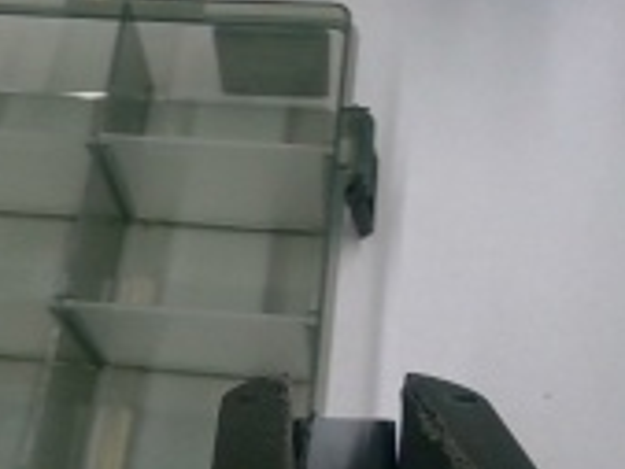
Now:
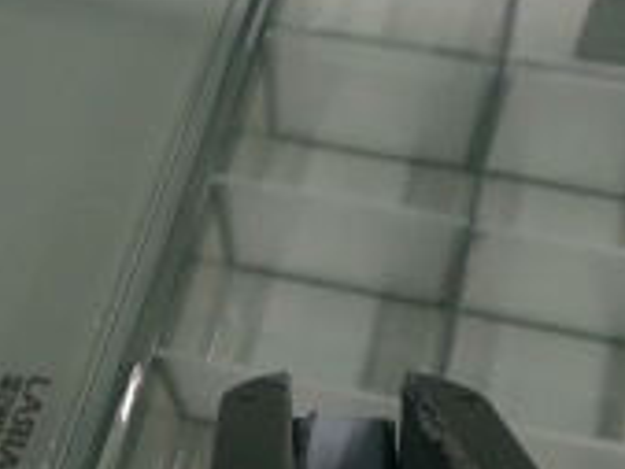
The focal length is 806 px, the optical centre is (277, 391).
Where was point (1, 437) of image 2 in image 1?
out of view
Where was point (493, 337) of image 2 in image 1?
[143, 386]
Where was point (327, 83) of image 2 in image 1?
out of view
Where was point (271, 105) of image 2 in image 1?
out of view
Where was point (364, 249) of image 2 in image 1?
out of view
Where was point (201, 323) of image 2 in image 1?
out of view
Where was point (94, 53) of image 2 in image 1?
out of view
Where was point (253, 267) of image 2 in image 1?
out of view
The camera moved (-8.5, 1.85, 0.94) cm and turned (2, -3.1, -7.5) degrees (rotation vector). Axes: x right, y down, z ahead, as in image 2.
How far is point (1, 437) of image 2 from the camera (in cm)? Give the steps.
Match in image 1: out of view, so can't triangulate
Depth ≈ 20.3 cm
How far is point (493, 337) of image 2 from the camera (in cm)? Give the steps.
Match in image 1: (143, 386)
Lens distortion: small
Without the rotation = (143, 386) rotated by (-2, 3.1, 7.5) degrees = (187, 400)
Parallax in x = 187 − 493 = -306 px
Pixels from centre = 187 − 277 = -90 px
Depth = (focal length × move right − pixels from centre × move ahead) ÷ parallax = (806 × (-8.5) − (-90) × 0.94) ÷ (-306) = (-6851 − (-84.6)) ÷ (-306) = -6766.4 ÷ (-306) = 22.1 cm
